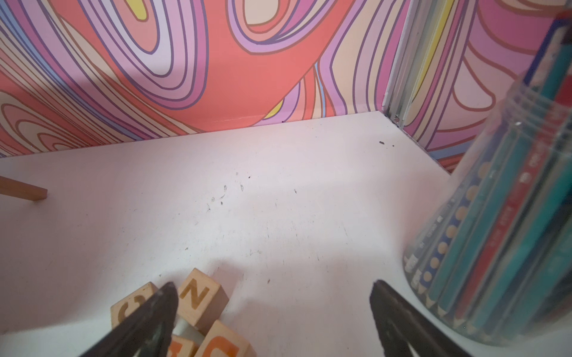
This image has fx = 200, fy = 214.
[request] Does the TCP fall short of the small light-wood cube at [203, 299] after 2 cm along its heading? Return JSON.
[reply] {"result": true}
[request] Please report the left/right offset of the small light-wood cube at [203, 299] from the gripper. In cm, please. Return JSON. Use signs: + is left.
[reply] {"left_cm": 5.7}
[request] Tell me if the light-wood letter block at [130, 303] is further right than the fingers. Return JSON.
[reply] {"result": false}
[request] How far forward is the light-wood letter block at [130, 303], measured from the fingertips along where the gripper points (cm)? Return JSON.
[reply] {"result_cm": 3.6}
